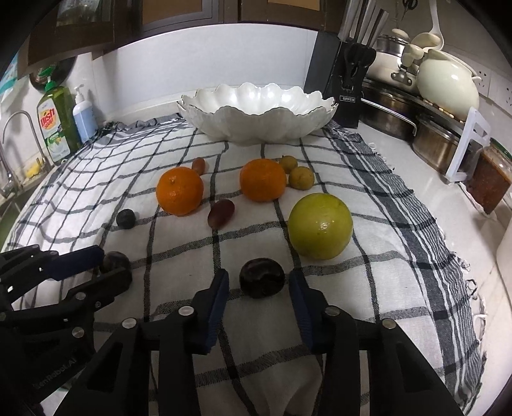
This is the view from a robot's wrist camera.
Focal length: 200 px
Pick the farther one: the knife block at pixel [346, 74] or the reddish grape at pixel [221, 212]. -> The knife block
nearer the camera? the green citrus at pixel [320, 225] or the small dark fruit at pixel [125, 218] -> The green citrus
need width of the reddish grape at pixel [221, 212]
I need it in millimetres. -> 30 millimetres
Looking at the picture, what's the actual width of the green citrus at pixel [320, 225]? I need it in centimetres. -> 4.6 centimetres
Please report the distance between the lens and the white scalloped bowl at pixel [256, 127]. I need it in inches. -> 9.4 inches
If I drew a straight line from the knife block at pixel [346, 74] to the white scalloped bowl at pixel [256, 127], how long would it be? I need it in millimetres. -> 257 millimetres
